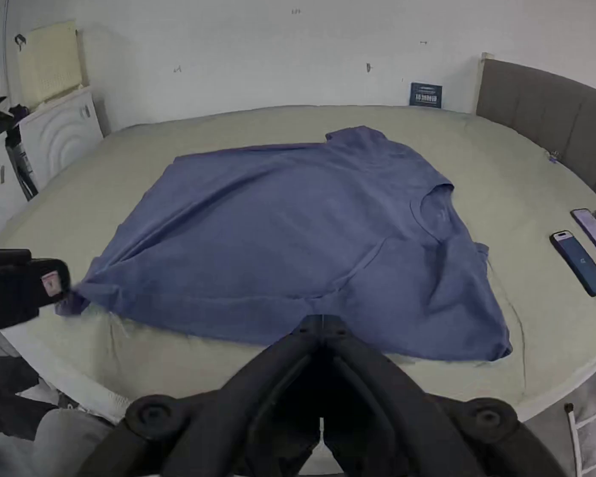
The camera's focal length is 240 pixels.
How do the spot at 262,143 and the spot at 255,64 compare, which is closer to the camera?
The spot at 262,143

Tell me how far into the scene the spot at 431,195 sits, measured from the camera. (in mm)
397 millimeters

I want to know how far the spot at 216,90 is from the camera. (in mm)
1035 millimeters

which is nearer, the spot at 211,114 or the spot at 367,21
The spot at 367,21

